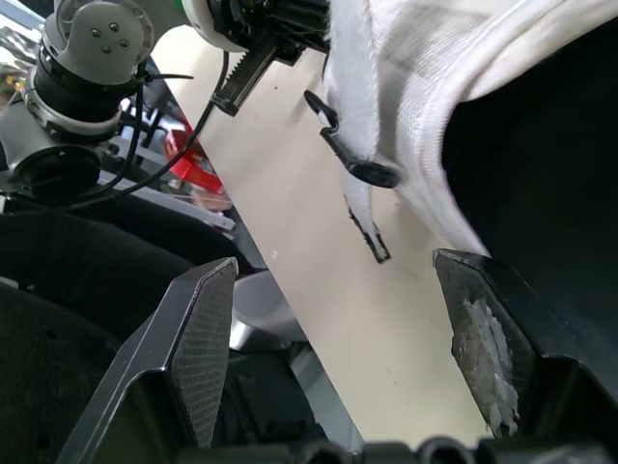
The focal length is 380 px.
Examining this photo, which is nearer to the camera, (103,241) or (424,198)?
(424,198)

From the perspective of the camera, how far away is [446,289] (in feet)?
0.318

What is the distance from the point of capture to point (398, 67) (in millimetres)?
94

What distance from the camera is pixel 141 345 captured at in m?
0.064

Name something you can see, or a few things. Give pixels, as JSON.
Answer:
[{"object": "dangling white strap", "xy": [350, 98]}]

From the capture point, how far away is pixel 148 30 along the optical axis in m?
0.214

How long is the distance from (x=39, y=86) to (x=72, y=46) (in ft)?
0.163

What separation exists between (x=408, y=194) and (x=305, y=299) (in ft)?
0.353

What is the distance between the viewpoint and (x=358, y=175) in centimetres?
10.7

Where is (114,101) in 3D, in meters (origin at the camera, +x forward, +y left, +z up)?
(0.251, 0.134, 0.092)

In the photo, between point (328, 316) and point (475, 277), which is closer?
point (475, 277)

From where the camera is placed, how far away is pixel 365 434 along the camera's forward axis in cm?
15.2

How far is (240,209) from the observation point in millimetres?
267

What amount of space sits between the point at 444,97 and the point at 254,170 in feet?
0.646

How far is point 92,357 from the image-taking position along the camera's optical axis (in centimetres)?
20.5

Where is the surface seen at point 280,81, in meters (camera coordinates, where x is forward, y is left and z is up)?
(0.273, 0.023, 0.113)

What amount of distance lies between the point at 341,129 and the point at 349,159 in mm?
14
